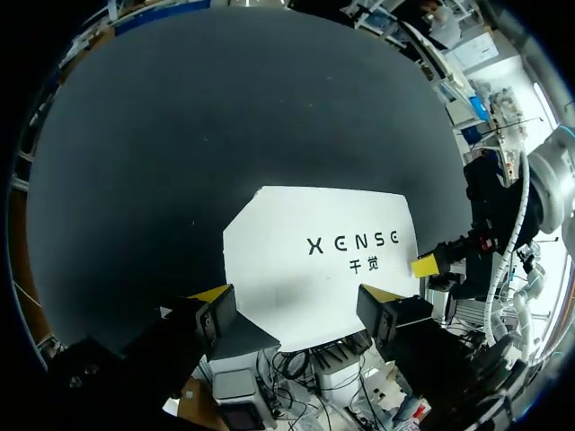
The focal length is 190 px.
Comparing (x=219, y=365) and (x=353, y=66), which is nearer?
(x=353, y=66)

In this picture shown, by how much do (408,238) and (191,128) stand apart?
317 millimetres

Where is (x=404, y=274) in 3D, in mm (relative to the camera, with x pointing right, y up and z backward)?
(145, -70, -216)

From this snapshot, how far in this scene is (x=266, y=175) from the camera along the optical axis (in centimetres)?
21.3

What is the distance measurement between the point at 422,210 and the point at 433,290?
140.0 cm

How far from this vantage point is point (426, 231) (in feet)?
1.022

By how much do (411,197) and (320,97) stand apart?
23.6 cm

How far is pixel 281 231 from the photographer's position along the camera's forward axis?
0.175 meters

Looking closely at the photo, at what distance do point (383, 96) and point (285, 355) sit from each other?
1.129 metres

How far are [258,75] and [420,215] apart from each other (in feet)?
1.218

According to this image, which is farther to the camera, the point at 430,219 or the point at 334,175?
the point at 430,219

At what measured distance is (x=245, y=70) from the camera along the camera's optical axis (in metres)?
0.209

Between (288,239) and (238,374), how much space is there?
0.996 metres

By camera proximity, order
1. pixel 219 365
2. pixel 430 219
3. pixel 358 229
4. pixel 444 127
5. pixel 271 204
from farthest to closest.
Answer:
pixel 219 365 → pixel 444 127 → pixel 430 219 → pixel 358 229 → pixel 271 204

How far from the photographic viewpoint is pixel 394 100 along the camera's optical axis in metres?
0.315

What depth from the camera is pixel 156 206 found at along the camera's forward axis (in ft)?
0.551

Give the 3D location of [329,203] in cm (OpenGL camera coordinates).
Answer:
(3.4, 1.9, -19.3)

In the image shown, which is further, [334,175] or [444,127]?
[444,127]

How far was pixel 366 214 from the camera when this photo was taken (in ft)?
0.683

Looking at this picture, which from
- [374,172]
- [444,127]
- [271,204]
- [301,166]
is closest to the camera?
[271,204]

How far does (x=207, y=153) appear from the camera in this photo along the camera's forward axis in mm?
190

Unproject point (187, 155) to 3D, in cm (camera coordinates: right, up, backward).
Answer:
(-12.4, 7.6, -18.2)

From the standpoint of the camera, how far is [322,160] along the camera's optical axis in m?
0.239
